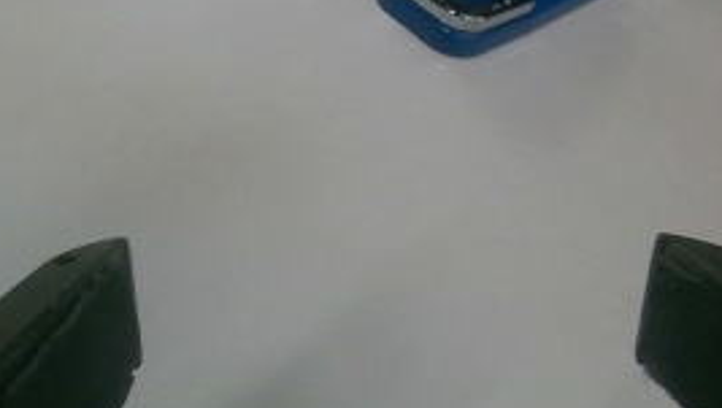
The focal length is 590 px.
checking depth order, the spot at 163,158 or the spot at 671,198 nearer the camera? Use a full sentence. Answer: Comparing how far the spot at 163,158 and the spot at 671,198 are from the camera, the nearer is the spot at 163,158.
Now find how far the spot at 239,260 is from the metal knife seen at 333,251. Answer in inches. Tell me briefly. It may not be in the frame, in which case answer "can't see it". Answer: can't see it
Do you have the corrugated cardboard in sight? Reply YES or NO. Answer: NO
Locate a white table and estimate the distance from the camera (inches). It may not be in the frame, in which case answer "can't see it". Answer: 163,106, 8.1 in
